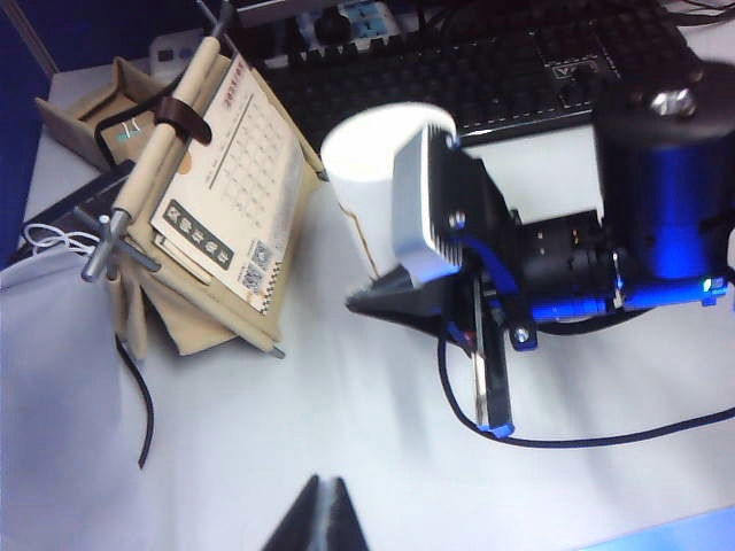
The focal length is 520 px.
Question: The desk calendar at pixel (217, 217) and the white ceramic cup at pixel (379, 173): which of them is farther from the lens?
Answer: The desk calendar

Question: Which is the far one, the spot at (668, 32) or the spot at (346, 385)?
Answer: The spot at (668, 32)

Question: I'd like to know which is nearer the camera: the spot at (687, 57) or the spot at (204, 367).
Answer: The spot at (204, 367)

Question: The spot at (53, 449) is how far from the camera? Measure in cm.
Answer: 34.2 cm

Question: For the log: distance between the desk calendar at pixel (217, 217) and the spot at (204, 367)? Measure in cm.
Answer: 12.4 cm

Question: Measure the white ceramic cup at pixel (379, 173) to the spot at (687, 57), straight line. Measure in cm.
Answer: 38.7 cm

